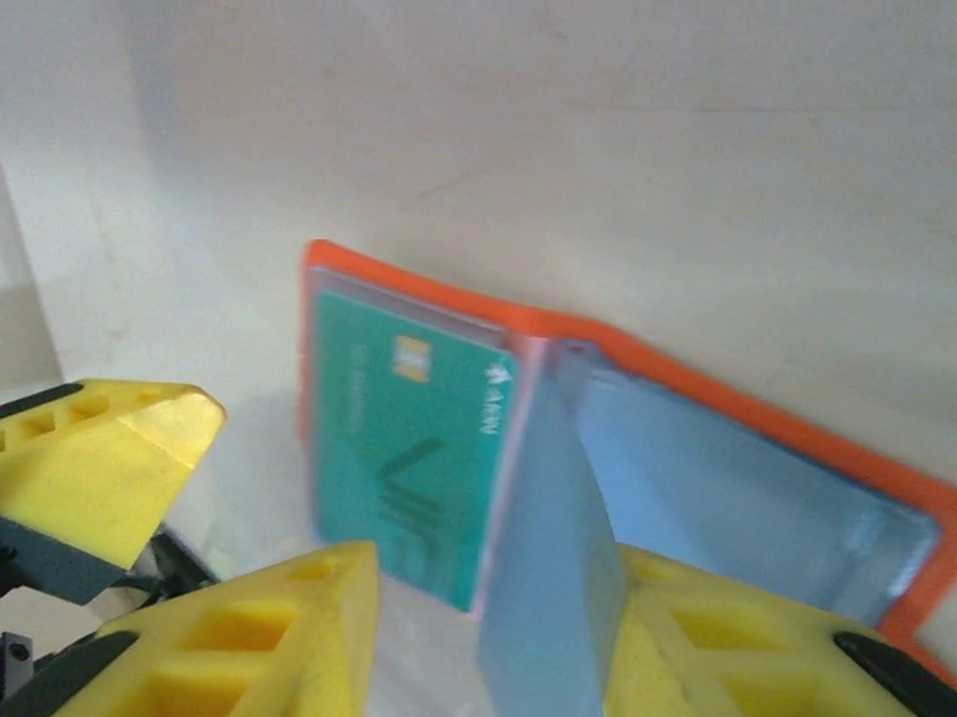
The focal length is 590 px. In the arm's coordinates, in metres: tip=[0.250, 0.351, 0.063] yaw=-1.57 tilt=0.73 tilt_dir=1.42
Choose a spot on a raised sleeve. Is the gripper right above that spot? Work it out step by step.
Raised sleeve: at (546, 523)
Spot straight below the gripper: (615, 467)
Gap right in the picture ≈ -0.015 m
Gap up in the picture ≈ -0.021 m
Picture right, in the arm's axes = (cos(yaw), sin(yaw)) = (cos(-1.57), sin(-1.57)) = (0.001, -1.000)
Picture up, in the arm's axes = (-sin(yaw), cos(yaw)) = (1.000, 0.001)
Move = gap right · picture right + gap up · picture up = -0.015 · (0.001, -1.000) + (-0.021) · (1.000, 0.001) = (-0.021, 0.015) m
Goal = tip + move = (0.250, 0.351) + (-0.021, 0.015) = (0.229, 0.366) m
Length of the move = √((-0.021)² + 0.015²) = 0.026 m
Lined up (within 0.02 m)? 0.026 ≥ 0.02, so no
